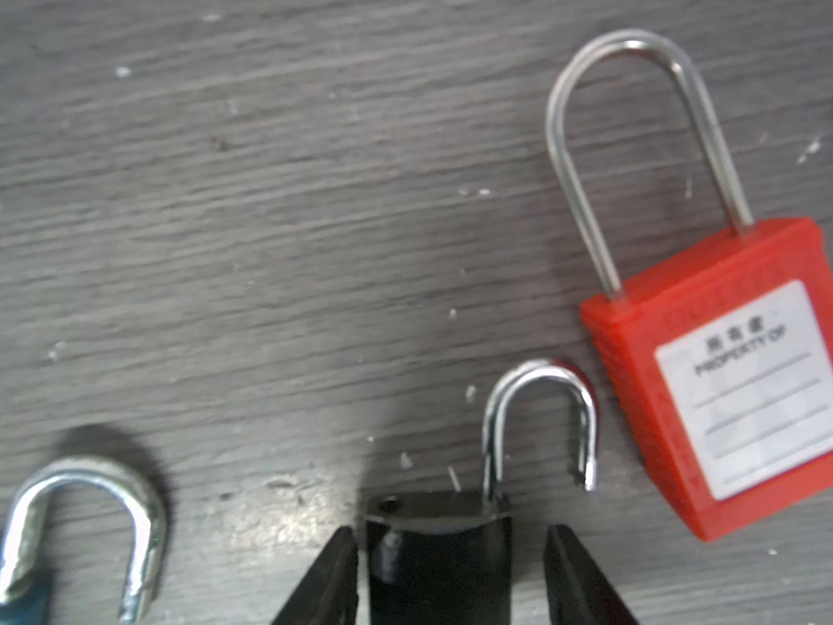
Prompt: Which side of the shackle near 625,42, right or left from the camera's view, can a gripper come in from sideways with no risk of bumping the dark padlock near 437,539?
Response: right

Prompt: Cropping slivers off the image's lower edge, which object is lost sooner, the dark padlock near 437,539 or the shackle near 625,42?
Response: the dark padlock

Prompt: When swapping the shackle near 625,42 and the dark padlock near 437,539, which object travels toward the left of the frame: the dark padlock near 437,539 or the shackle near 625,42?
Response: the shackle

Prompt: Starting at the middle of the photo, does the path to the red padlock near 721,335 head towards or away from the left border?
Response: away from

